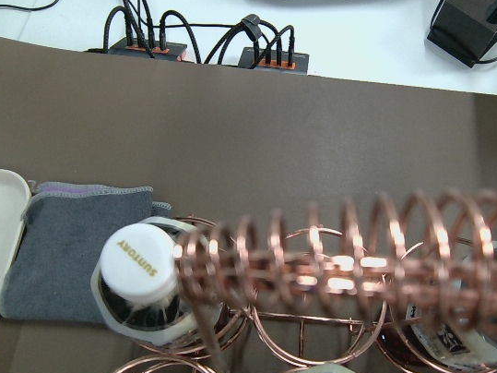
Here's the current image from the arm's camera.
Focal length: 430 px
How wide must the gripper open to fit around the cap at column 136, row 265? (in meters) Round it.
roughly 0.03 meters

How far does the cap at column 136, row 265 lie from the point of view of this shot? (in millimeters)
Looks like 169 millimeters.

